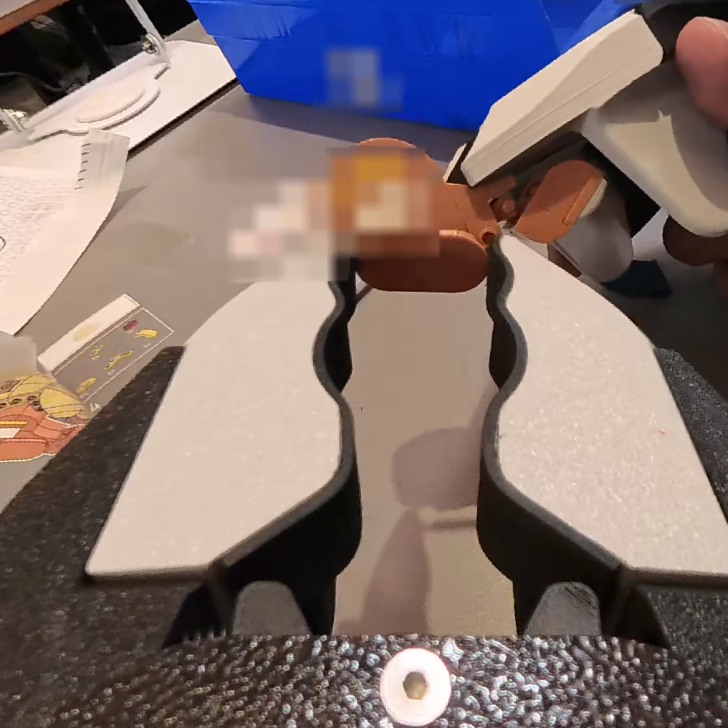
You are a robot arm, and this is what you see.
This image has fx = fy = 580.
**Estimate the true distance between the point at (102,524) and the point at (80,339).
Options: 124.3 centimeters | 12.7 centimeters | 27.1 centimeters | 58.0 centimeters**
27.1 centimeters

**Work out how far the point at (548,526) is from the camera's viewpoint.
Options: 10.0 centimeters | 6.7 centimeters**
6.7 centimeters

**How far does the camera sit from the point at (80,339)?
Options: 31.6 centimeters | 45.1 centimeters**
31.6 centimeters

